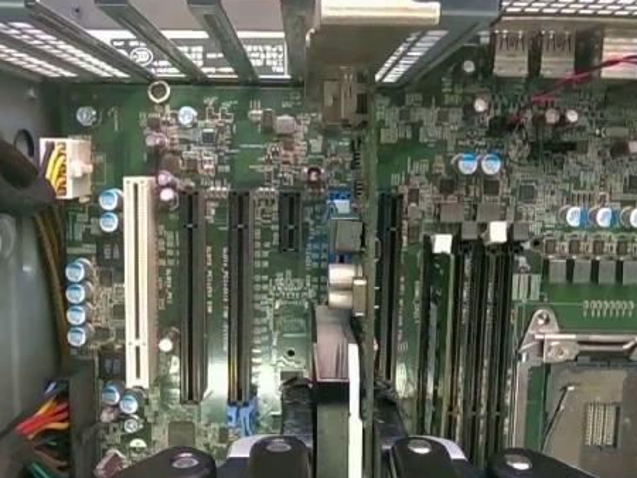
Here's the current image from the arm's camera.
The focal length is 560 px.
The camera is separated from the point at (448,306) by 23.6 centimeters.
Between the point at (20,115) and the open CPU socket seen at (605,405), the one closer to the camera is the point at (20,115).
The z-distance from the camera to the point at (275,150) is 22.9 centimeters.
The scene depth at the point at (29,70) is 19.5 centimeters.
